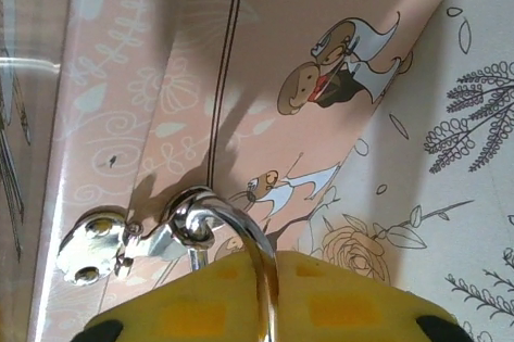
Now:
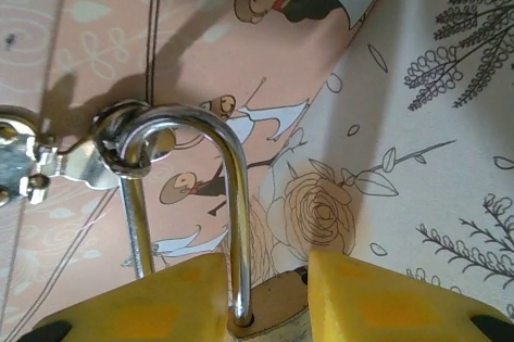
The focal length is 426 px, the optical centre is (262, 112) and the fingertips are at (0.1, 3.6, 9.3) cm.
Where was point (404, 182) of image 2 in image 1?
[431, 237]
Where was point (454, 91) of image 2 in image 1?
[469, 157]
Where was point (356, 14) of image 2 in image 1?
[377, 91]
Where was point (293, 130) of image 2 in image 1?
[327, 189]
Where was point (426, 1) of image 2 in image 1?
[437, 79]
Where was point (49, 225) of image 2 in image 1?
[125, 291]
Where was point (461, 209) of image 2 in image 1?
[484, 261]
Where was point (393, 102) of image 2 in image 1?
[416, 165]
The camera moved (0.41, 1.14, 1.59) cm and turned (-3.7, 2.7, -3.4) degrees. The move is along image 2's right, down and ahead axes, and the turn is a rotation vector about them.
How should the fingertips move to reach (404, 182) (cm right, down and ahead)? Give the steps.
Match in image 1: (431, 237)
Lens distortion: small
Corrected for the turn = (431, 237) rotated by (3.7, -2.7, 3.4) degrees = (399, 215)
Parallax in y = 215 - 182 = 33 px
Pixels from centre = 215 - 112 = 103 px
Depth = (focal length · move down - pixels from centre · move ahead) / parallax = (426 · 1.14 - 103 · 1.59) / 33 = (485.64 - 163.77) / 33 = 321.87 / 33 = 9.8 cm
Right of the camera = (x - centre x) · depth / focal length = (404 - 262) · 9.8 / 426 = 3.3 cm
Down from the camera = (y - centre y) · depth / focal length = (182 - 112) · 9.8 / 426 = 1.6 cm
From the fingertips = (right, down, depth) - fingertips = (3.3, 1.6, 9.8) - (0.1, 3.6, 9.3) = (3.2, -2.0, 0.5) cm
Is that point where the fingertips would close? maybe
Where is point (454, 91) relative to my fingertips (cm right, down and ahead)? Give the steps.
Match in image 1: (469, 157)
Lens distortion: small
Corrected for the turn = (469, 157) rotated by (3.7, -2.7, 3.4) degrees = (442, 140)
Parallax in y = 140 - 91 = 49 px
Pixels from centre = 140 - 112 = 28 px
Depth = (focal length · move down - pixels from centre · move ahead) / parallax = (426 · 1.14 - 28 · 1.59) / 49 = (485.64 - 44.52) / 49 = 441.12 / 49 = 9.0 cm
Right of the camera = (x - centre x) · depth / focal length = (454 - 262) · 9.0 / 426 = 4.1 cm
Down from the camera = (y - centre y) · depth / focal length = (91 - 112) · 9.0 / 426 = -0.4 cm
From the fingertips = (right, down, depth) - fingertips = (4.1, -0.4, 9.0) - (0.1, 3.6, 9.3) = (4.0, -4.0, -0.3) cm
Is that point where the fingertips would close? no
